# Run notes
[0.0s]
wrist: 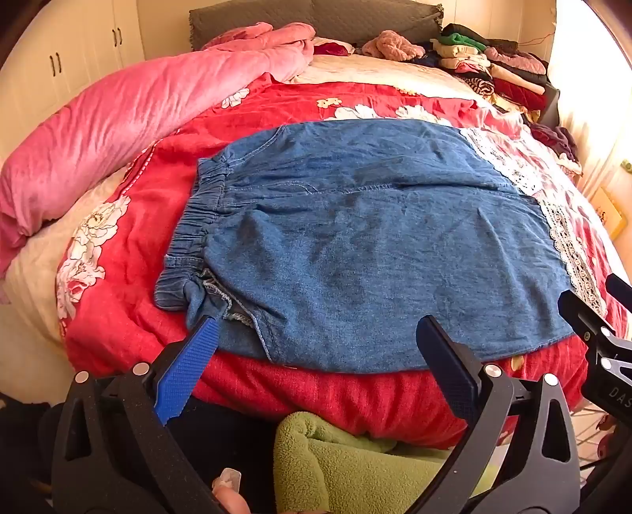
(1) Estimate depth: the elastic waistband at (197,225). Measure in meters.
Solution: 0.200
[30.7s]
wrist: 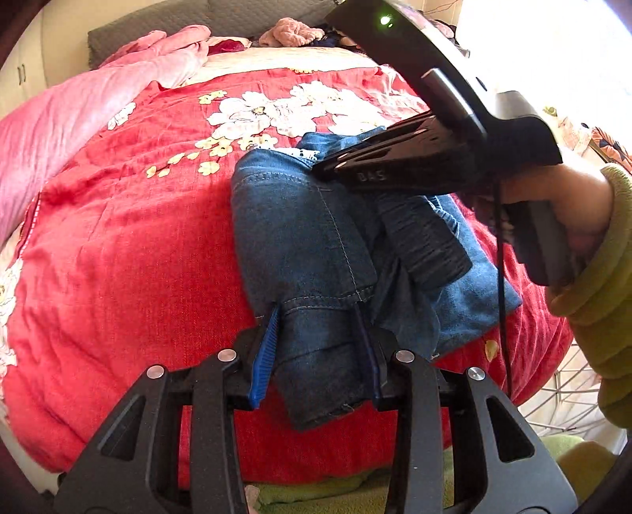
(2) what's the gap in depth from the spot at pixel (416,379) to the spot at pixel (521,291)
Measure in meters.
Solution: 0.098
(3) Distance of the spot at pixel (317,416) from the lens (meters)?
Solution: 0.083
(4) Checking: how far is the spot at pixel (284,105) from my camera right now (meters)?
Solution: 0.312
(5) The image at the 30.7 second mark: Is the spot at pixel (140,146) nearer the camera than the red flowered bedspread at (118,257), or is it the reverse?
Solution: red flowered bedspread at (118,257)
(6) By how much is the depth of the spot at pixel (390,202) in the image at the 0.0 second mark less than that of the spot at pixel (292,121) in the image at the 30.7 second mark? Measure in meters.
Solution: 0.049
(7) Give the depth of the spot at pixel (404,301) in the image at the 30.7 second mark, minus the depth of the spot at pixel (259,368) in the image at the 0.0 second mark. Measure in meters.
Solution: -0.035
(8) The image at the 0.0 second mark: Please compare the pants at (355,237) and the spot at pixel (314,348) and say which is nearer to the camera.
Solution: spot at pixel (314,348)
